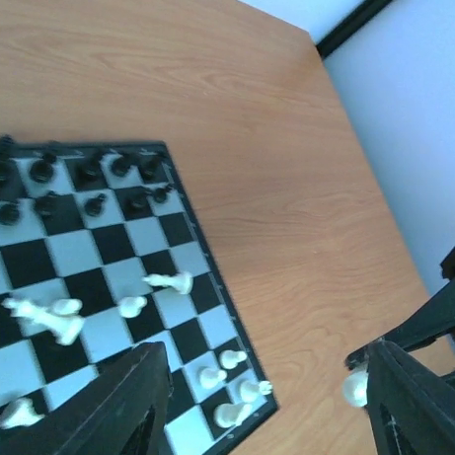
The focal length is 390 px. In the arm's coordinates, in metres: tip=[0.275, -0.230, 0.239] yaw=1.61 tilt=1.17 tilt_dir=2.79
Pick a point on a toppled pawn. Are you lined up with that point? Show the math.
Toppled pawn: pixel (181, 281)
Spot straight below the gripper: (21, 432)
Error right in the image ~ 0.076 m
Error up in the image ~ 0.115 m
Image right, in the arm's axes = (cos(yaw), sin(yaw)) = (cos(1.61), sin(1.61)) = (-0.039, 0.999)
Image up, in the arm's axes = (-sin(yaw), cos(yaw)) = (-0.999, -0.039)
Move = error right * image right + error up * image up = 0.076 * (-0.039, 0.999) + 0.115 * (-0.999, -0.039) = (-0.118, 0.071) m
New position = tip + move = (0.275, -0.230) + (-0.118, 0.071) = (0.157, -0.159) m
Length of the move = sqrt((-0.118)**2 + 0.071**2) = 0.138 m
Lined up (within 0.02 m)? 0.138 >= 0.02, so no
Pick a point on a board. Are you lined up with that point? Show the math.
Board: pixel (75, 255)
Spot straight below the gripper: (21, 432)
Error right in the image ~ -0.005 m, ignoring height (the point only appears right of the landing spot because of the viewpoint)
Error up in the image ~ 0.116 m
Image right, in the arm's axes = (cos(yaw), sin(yaw)) = (cos(1.61), sin(1.61)) = (-0.039, 0.999)
Image up, in the arm's axes = (-sin(yaw), cos(yaw)) = (-0.999, -0.039)
Move = error right * image right + error up * image up = -0.005 * (-0.039, 0.999) + 0.116 * (-0.999, -0.039) = (-0.116, -0.010) m
New position = tip + move = (0.275, -0.230) + (-0.116, -0.010) = (0.159, -0.240) m
Length of the move = sqrt((-0.116)**2 + (-0.010)**2) = 0.116 m
Lined up (within 0.02 m)? 0.116 >= 0.02, so no
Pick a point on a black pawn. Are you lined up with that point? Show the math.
Black pawn: pixel (42, 170)
Spot straight below the gripper: (21, 432)
Error right in the image ~ -0.047 m, ignoring height (the point only appears right of the landing spot because of the viewpoint)
Error up in the image ~ 0.168 m
Image right, in the arm's axes = (cos(yaw), sin(yaw)) = (cos(1.61), sin(1.61)) = (-0.039, 0.999)
Image up, in the arm's axes = (-sin(yaw), cos(yaw)) = (-0.999, -0.039)
Move = error right * image right + error up * image up = -0.047 * (-0.039, 0.999) + 0.168 * (-0.999, -0.039) = (-0.166, -0.054) m
New position = tip + move = (0.275, -0.230) + (-0.166, -0.054) = (0.109, -0.284) m
Length of the move = sqrt((-0.166)**2 + (-0.054)**2) = 0.175 m
Lined up (within 0.02 m)? 0.175 >= 0.02, so no
